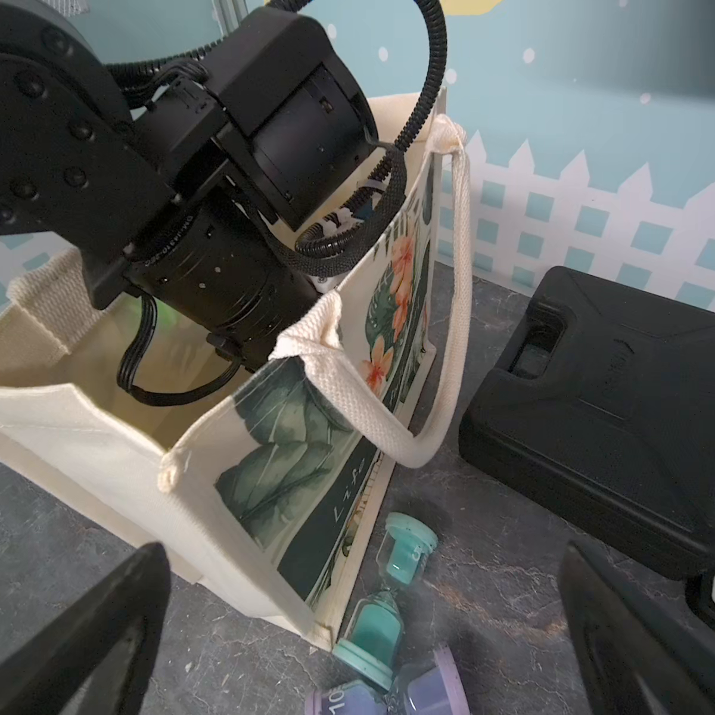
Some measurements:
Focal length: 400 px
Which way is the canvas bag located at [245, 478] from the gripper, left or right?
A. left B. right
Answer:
A
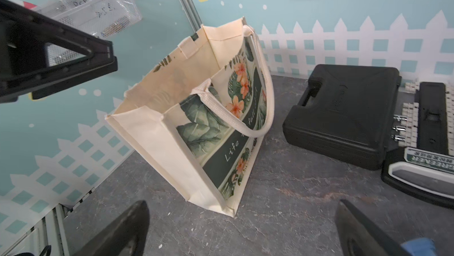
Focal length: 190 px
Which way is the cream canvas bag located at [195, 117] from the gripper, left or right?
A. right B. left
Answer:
B
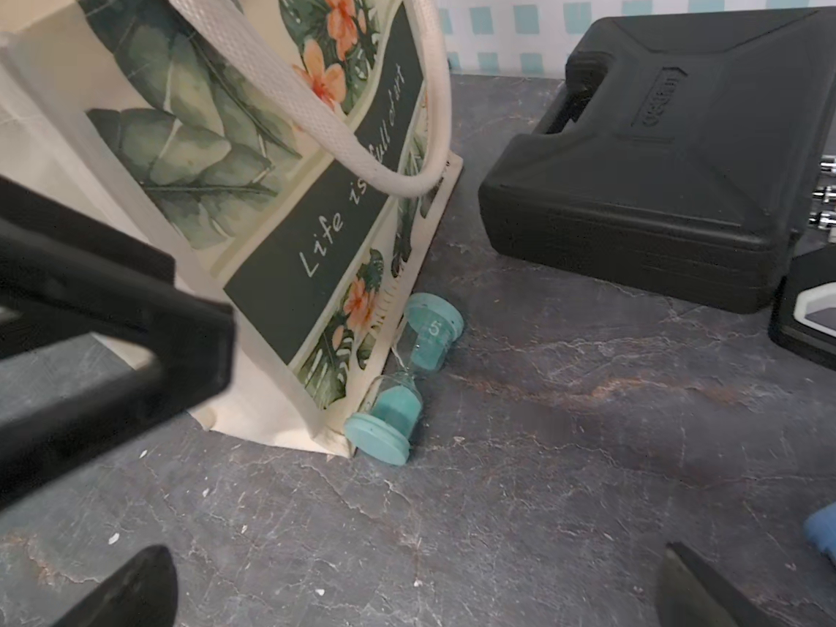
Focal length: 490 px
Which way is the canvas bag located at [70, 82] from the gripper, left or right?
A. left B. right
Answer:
A
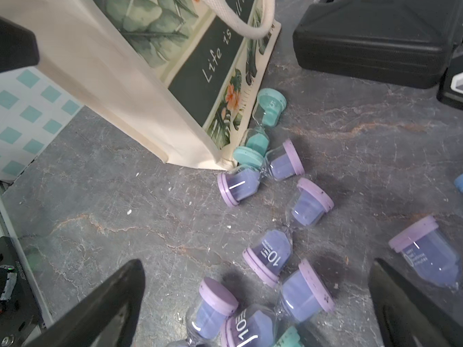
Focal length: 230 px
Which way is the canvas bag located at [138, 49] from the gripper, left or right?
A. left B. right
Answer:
A
